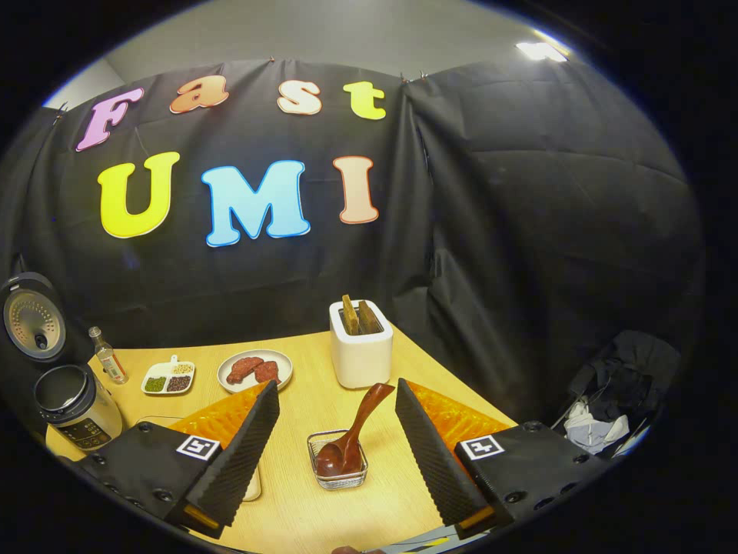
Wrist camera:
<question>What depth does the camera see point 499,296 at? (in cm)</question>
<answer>86.6 centimetres.</answer>
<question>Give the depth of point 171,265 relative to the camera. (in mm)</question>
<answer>662 millimetres.</answer>
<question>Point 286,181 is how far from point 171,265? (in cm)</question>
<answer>54.3 centimetres.</answer>
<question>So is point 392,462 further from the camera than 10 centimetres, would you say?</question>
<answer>Yes.</answer>
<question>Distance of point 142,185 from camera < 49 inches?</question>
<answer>Yes.</answer>
